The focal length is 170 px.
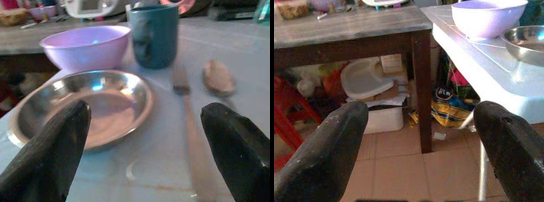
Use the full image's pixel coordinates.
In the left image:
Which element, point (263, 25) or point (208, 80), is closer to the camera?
point (208, 80)

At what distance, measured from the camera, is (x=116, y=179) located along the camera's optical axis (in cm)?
13.0

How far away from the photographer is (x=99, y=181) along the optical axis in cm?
13.0

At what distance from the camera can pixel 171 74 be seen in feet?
0.874

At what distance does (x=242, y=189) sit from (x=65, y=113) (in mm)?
80

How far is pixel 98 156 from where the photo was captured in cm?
14.9

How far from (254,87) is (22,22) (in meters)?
1.102

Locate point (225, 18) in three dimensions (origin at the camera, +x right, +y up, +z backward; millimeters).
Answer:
(296, 263, -561)

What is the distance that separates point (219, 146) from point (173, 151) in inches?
2.83

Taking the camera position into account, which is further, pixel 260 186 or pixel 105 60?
pixel 105 60

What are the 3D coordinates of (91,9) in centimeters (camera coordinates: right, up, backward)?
(-20.0, 41.0, -78.1)

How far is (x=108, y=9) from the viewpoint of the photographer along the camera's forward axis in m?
0.761

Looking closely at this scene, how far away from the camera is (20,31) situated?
78.7cm

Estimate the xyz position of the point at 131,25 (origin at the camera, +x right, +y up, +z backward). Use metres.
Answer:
(-0.005, 0.105, -0.243)

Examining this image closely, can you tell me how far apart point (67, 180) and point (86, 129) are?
0.028 metres

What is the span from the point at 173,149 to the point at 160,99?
78 mm

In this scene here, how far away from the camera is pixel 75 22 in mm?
821

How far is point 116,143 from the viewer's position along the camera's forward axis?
159mm

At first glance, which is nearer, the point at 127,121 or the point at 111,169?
the point at 111,169

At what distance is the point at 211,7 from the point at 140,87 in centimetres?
57.8

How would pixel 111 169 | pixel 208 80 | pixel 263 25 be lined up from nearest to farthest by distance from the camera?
pixel 111 169, pixel 208 80, pixel 263 25

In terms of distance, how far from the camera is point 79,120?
0.270ft

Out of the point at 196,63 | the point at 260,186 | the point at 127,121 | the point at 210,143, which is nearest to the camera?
the point at 260,186
